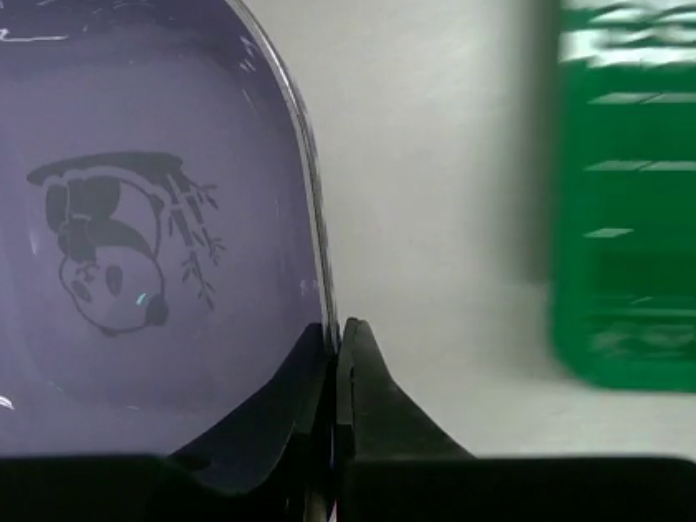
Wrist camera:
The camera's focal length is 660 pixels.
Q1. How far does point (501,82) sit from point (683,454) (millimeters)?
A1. 173 millimeters

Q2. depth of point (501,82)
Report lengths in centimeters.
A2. 26.2 centimeters

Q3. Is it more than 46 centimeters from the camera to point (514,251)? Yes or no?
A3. no

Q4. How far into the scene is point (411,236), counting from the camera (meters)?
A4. 0.273 meters

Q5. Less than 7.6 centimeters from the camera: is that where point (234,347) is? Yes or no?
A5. no

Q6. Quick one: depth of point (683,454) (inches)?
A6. 10.6 inches

